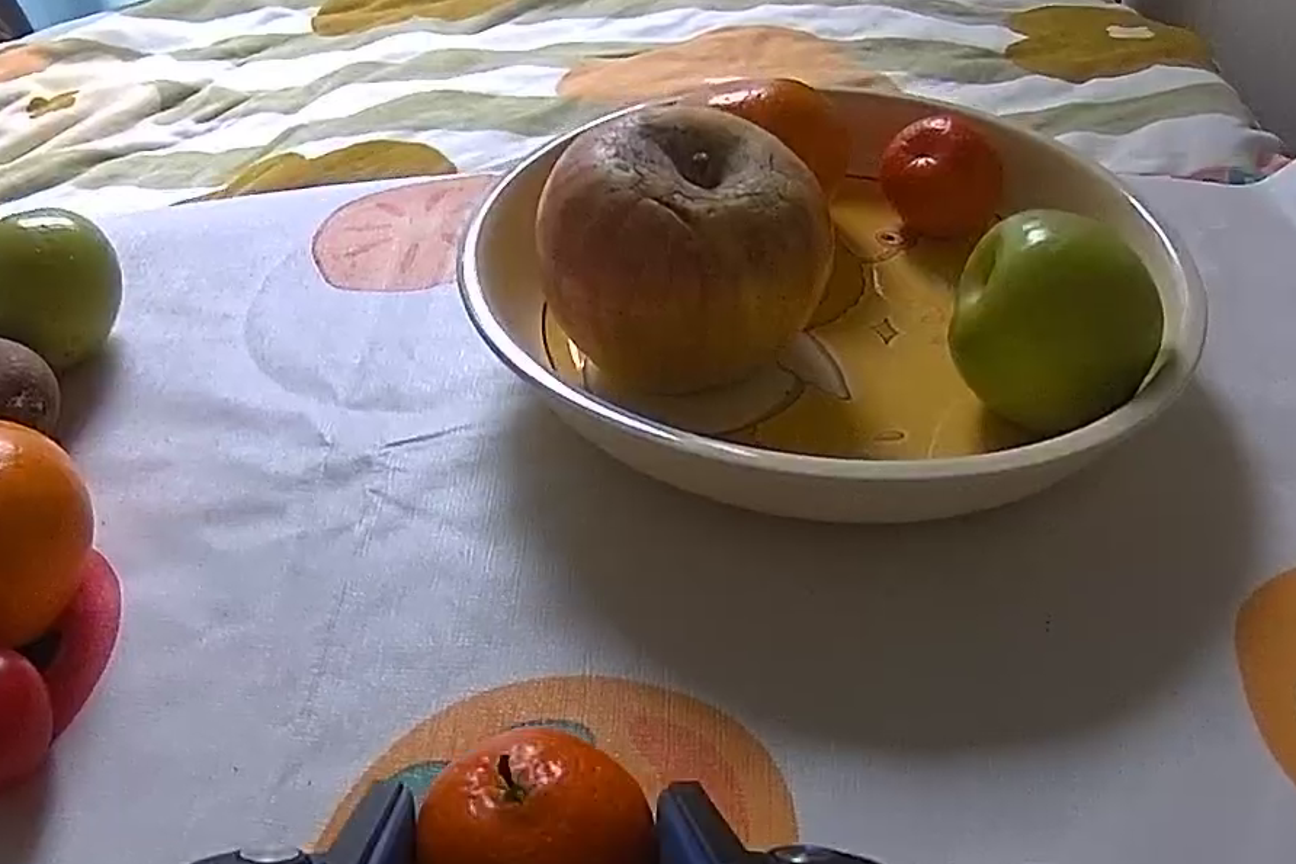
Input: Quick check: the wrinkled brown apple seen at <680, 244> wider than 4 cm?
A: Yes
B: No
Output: A
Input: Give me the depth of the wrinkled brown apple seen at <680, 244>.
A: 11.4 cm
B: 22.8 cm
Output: B
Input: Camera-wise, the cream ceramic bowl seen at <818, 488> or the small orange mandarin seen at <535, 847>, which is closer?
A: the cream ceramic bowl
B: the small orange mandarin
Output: B
